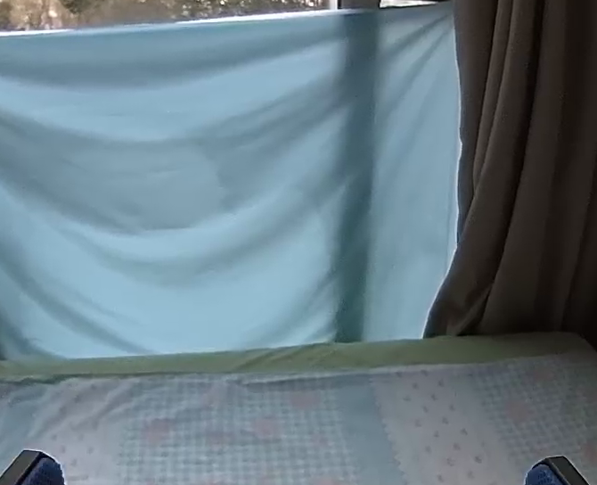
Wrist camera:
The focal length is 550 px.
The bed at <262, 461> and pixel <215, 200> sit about 550 mm from each other.
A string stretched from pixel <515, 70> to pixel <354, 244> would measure 524 mm.
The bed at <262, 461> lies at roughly 772 mm from the camera.
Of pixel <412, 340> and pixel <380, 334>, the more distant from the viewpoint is pixel <380, 334>.
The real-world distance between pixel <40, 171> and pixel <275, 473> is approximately 765 mm.
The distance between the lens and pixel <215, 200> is 1116 mm.
